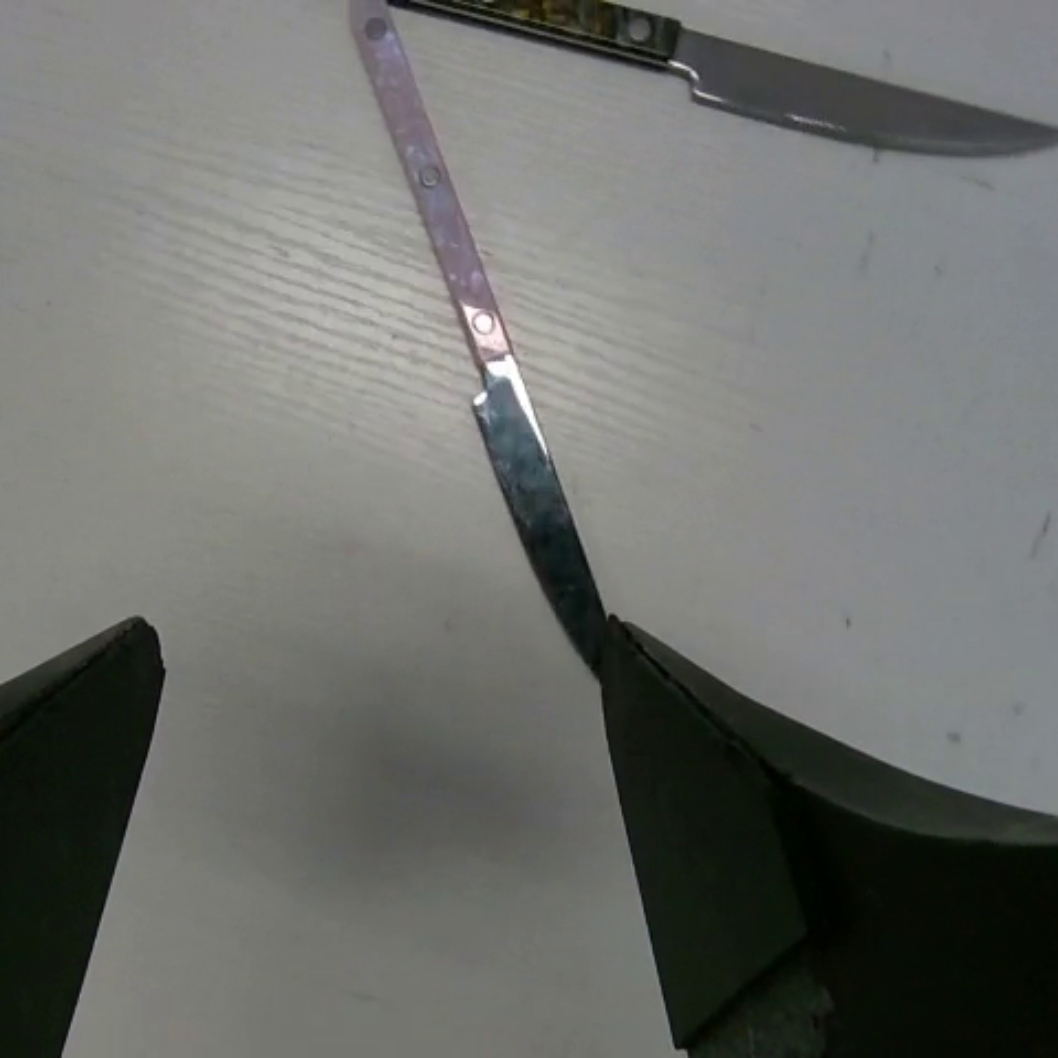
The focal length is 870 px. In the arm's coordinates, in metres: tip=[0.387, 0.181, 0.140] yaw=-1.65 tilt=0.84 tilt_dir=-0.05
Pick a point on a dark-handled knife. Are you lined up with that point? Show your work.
Dark-handled knife: at (746, 71)
Spot straight below the gripper: (408, 577)
Error right in the image ≈ 0.099 m
Error up in the image ≈ 0.152 m
Image right, in the arm's axes = (cos(yaw), sin(yaw)) = (cos(-1.65), sin(-1.65)) = (-0.079, -0.997)
Image up, in the arm's axes = (-sin(yaw), cos(yaw)) = (0.997, -0.079)
Move = error right * image right + error up * image up = 0.099 * (-0.079, -0.997) + 0.152 * (0.997, -0.079) = (0.144, -0.111) m
New position = tip + move = (0.387, 0.181) + (0.144, -0.111) = (0.531, 0.070) m
Distance to move = sqrt(0.144^2 + (-0.111)^2) = 0.182 m
Lined up (within 0.02 m)? 0.182 >= 0.02, so no
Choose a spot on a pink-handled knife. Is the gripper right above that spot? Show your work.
Pink-handled knife: at (448, 223)
Spot straight below the gripper: (408, 577)
Error right in the image ≈ 0.012 m
Error up in the image ≈ 0.107 m
Image right, in the arm's axes = (cos(yaw), sin(yaw)) = (cos(-1.65), sin(-1.65)) = (-0.079, -0.997)
Image up, in the arm's axes = (-sin(yaw), cos(yaw)) = (0.997, -0.079)
Move = error right * image right + error up * image up = 0.012 * (-0.079, -0.997) + 0.107 * (0.997, -0.079) = (0.106, -0.020) m
New position = tip + move = (0.387, 0.181) + (0.106, -0.020) = (0.493, 0.161) m
Distance to move = sqrt(0.106^2 + (-0.020)^2) = 0.108 m
Lined up (within 0.02 m)? 0.108 >= 0.02, so no
